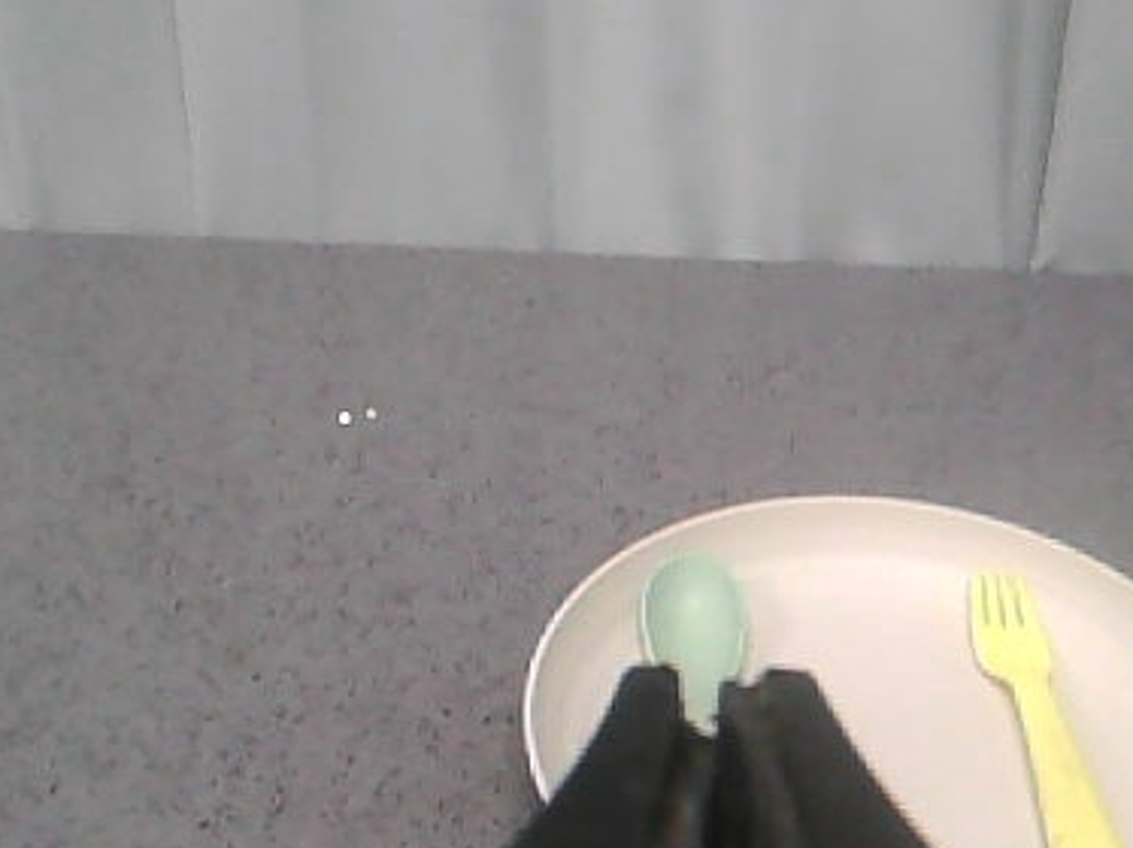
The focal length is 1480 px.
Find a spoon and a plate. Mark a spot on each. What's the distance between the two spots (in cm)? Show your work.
Spoon: at (692, 622), depth ~ 49.5 cm
Plate: at (852, 579), depth ~ 53.7 cm
Offset across the image ~ 5.8 cm
Depth offset = 53.7 - 49.5 = 4.2 cm
Distance = sqrt(offset across the image**2 + depth offset**2) = sqrt(5.8**2 + 4.2**2) = 7.2 cm
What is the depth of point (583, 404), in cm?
65.8
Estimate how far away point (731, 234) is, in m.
0.800
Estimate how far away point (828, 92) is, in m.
0.761
